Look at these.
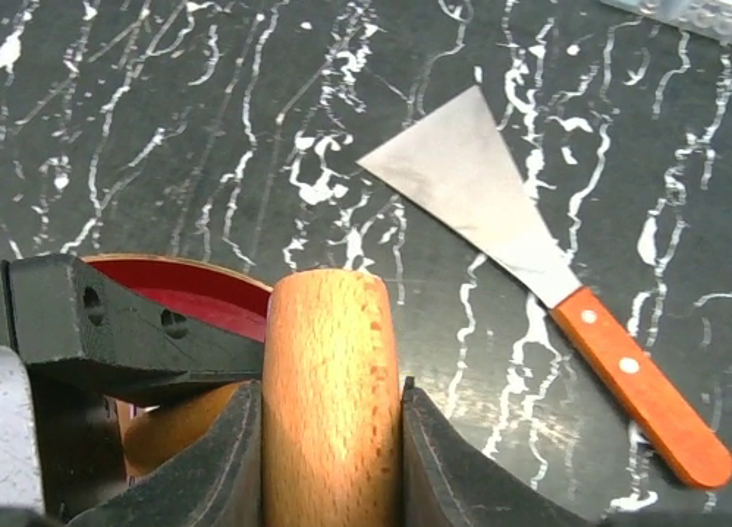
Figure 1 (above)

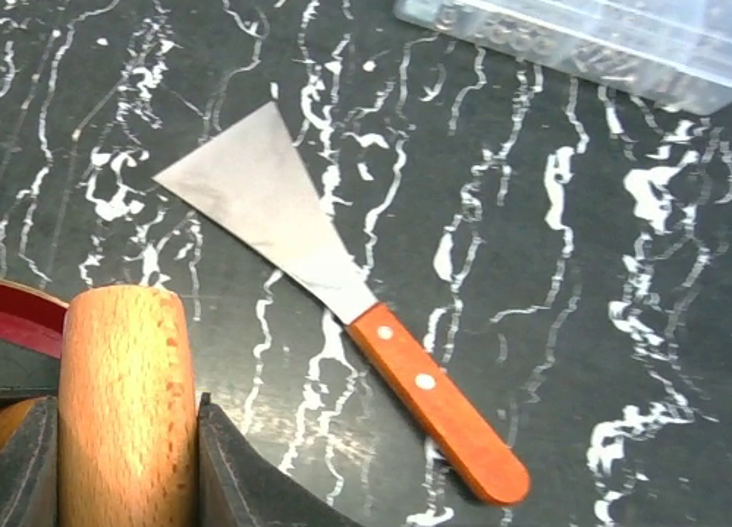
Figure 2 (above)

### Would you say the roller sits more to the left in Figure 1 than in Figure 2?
No.

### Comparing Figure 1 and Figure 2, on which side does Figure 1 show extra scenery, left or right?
Left.

